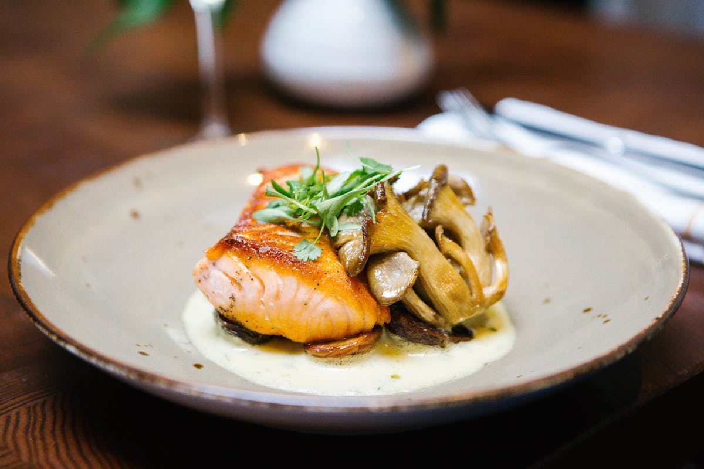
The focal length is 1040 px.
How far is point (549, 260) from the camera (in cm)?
45.2
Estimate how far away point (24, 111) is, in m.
0.684
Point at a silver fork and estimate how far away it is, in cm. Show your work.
Position in the image: (468, 112)
Edges: (443, 91), (500, 139)
Span in pixels = √((500 − 443)² + (139 − 91)²) = 75 px
Real span ≈ 4.4 cm
Depth = focal length × real span ÷ span in pixels = 1040 × 4.4 ÷ 75 = 61.0 cm
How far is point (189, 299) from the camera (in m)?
0.435
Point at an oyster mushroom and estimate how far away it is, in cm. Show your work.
Position in the image: (422, 251)
Edges: (375, 189), (467, 318)
Span in pixels = √((467 − 375)² + (318 − 189)²) = 158 px
Real span ≈ 6.1 cm
Depth = focal length × real span ÷ span in pixels = 1040 × 6.1 ÷ 158 = 40.2 cm
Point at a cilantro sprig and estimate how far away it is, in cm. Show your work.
Position in the image: (324, 199)
Edges: (257, 220), (401, 169)
Span in pixels = √((401 − 257)² + (220 − 169)²) = 153 px
Real span ≈ 6.0 cm
Depth = focal length × real span ÷ span in pixels = 1040 × 6.0 ÷ 153 = 40.8 cm
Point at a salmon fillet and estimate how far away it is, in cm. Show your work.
Position in the image: (284, 278)
Edges: (219, 240), (370, 329)
Span in pixels = √((370 − 219)² + (329 − 240)²) = 175 px
Real span ≈ 6.6 cm
Depth = focal length × real span ÷ span in pixels = 1040 × 6.6 ÷ 175 = 39.2 cm
